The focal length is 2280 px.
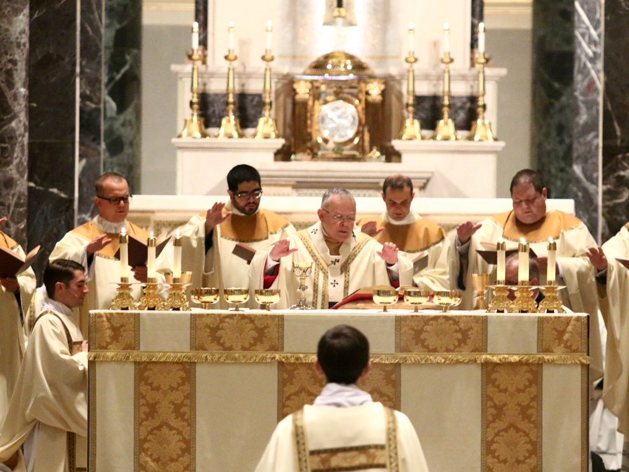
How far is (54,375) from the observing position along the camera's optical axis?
11.2m

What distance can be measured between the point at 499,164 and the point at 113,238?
13051mm

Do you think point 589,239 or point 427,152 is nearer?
point 589,239

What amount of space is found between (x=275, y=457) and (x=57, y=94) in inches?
427

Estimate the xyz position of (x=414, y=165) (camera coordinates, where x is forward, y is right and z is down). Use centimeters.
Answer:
(1906, 84, -58)

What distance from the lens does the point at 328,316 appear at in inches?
396

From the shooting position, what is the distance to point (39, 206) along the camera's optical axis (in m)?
17.7

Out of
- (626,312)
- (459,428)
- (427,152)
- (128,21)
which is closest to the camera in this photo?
(459,428)

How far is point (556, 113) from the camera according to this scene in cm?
2448

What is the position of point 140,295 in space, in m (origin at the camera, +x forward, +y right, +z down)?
(12.56, -0.95, 0.33)

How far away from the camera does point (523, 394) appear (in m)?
10.0

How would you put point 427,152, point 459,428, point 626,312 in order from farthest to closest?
1. point 427,152
2. point 626,312
3. point 459,428

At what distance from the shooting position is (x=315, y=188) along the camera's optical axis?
63.1ft

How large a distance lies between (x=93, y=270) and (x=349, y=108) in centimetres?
676

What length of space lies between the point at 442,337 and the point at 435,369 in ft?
0.48

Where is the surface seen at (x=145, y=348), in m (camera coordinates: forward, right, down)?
(10.09, -0.74, 0.50)

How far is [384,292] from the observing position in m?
10.6

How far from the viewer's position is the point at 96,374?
33.1 feet

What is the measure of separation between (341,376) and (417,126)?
11972 millimetres

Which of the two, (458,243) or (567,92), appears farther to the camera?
(567,92)

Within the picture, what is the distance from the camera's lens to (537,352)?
10.0 m

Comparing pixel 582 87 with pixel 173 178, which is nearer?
pixel 582 87

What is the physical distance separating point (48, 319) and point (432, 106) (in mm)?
9405
